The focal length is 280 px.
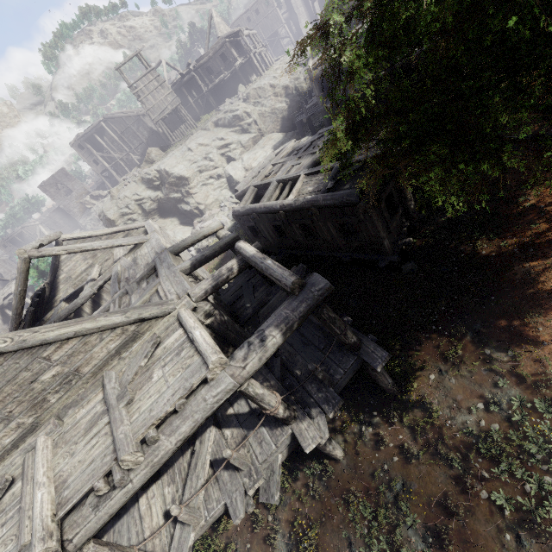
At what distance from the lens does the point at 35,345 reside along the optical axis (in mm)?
5879

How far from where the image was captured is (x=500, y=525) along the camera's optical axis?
562 centimetres

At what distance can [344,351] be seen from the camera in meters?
7.30

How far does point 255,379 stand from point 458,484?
211 inches

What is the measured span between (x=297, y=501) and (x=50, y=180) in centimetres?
6815

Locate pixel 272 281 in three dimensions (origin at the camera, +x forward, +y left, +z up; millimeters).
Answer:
(10766, 151, -219)

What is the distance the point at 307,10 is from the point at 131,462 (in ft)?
303

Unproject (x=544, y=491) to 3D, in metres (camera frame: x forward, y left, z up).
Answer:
(5.55, -5.41, -4.33)

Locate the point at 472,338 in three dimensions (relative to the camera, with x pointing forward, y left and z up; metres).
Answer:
(8.07, -5.74, -1.83)

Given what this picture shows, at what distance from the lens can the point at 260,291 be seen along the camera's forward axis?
11047 mm

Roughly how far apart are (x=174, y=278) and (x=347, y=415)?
688 cm

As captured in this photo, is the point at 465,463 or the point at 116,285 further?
the point at 116,285

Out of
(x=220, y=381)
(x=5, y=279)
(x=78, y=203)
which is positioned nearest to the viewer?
(x=220, y=381)

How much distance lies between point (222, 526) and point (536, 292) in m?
11.5

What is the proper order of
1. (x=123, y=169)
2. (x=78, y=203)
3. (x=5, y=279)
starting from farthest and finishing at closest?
(x=78, y=203)
(x=123, y=169)
(x=5, y=279)

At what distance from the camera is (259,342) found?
5.92 m

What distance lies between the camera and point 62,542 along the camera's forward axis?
5.07 m

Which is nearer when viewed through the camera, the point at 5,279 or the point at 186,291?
the point at 186,291

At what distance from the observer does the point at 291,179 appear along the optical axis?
1434 centimetres

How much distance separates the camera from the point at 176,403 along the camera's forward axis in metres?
5.50

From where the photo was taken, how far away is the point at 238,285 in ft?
40.3

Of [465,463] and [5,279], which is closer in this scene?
[465,463]

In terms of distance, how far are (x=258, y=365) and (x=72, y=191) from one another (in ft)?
219
